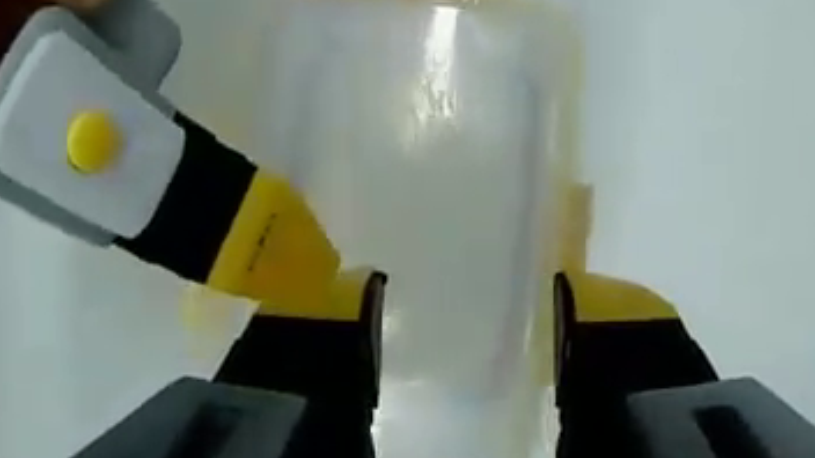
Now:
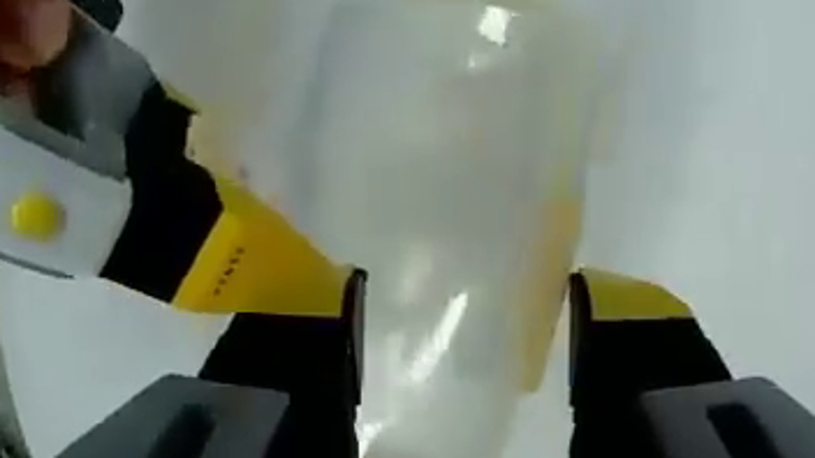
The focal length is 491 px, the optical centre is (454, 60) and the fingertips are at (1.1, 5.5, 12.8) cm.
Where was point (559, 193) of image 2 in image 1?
[549, 195]
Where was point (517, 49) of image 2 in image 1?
[506, 54]
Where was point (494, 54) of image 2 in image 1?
[482, 59]
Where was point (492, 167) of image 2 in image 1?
[485, 165]
